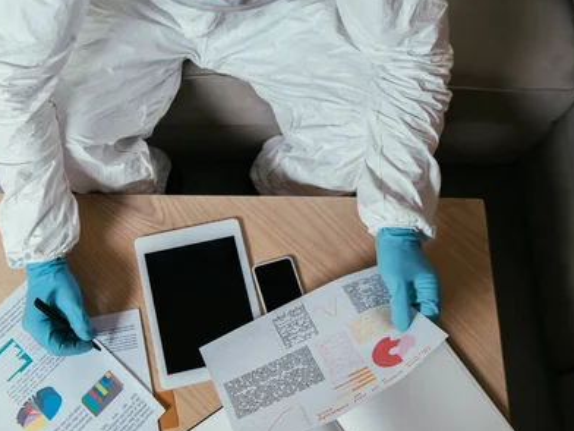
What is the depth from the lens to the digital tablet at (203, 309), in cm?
80.8
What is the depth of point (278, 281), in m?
0.81
